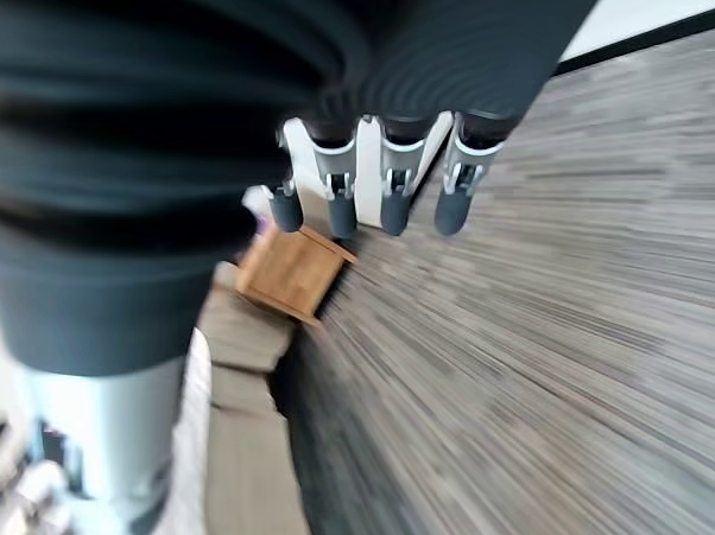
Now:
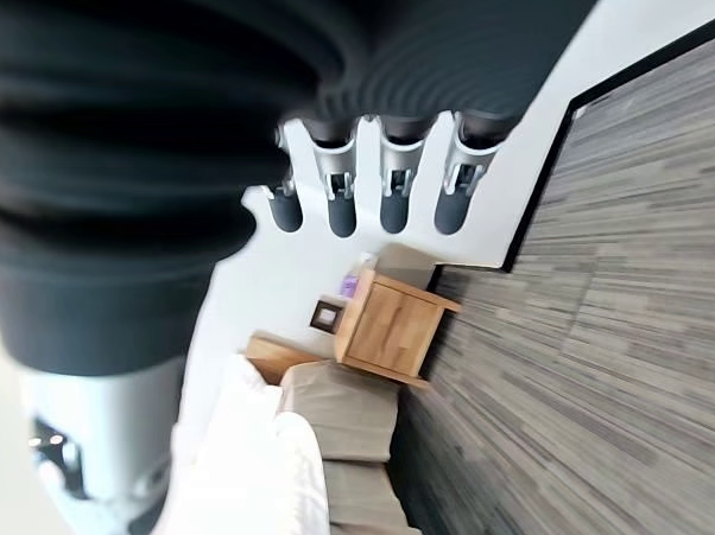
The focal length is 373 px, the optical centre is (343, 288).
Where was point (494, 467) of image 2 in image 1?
[354, 385]
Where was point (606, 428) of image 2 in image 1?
[429, 353]
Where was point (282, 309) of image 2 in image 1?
hidden
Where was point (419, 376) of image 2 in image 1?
[314, 316]
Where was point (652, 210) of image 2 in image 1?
[496, 198]
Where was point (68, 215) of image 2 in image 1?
on the gripper
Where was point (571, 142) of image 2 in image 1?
hidden
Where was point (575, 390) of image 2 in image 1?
[418, 327]
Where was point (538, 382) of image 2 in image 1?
[397, 321]
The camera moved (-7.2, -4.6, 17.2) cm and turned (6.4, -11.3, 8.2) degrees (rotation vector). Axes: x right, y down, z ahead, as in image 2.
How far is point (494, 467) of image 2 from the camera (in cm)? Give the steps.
Match in image 1: (354, 385)
Lens distortion: small
Corrected for the turn = (354, 385) rotated by (-6.4, 11.3, -8.2) degrees = (449, 426)
Shift in x = 449 - 494 = -45 px
Pixels from centre = 449 - 343 = 106 px
Depth = (focal length * move right - pixels from centre * move ahead) / shift = (373 * (-7.2) - 106 * 17.2) / (-45) = (-2685.6 - 1823.2) / (-45) = -4508.8 / (-45) = 100.2 cm
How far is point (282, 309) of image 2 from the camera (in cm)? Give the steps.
Match in image 1: hidden, so can't triangulate
Depth by eye: about 169.4 cm
